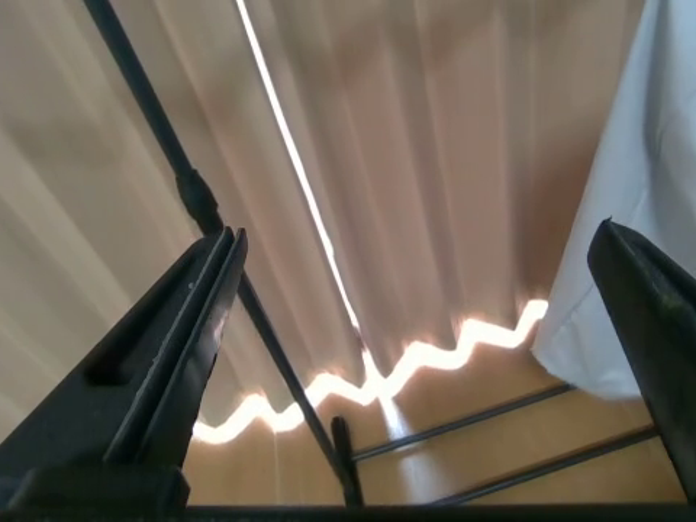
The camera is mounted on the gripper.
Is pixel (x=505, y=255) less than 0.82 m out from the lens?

Nope.

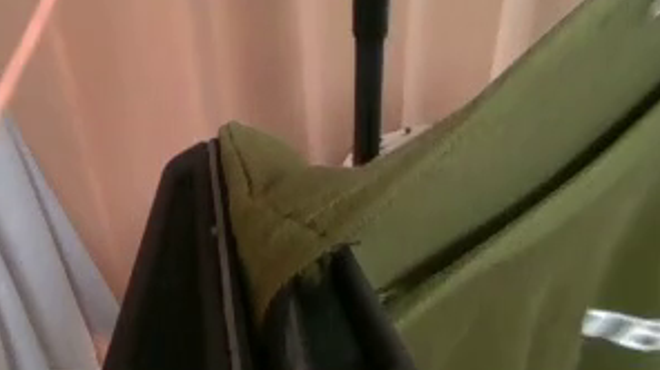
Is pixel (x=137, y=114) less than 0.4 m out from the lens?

Nope.

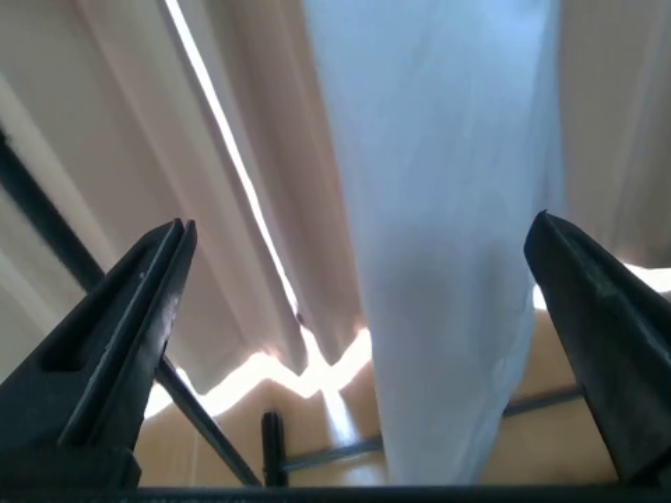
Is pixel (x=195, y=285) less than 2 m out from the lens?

Yep.

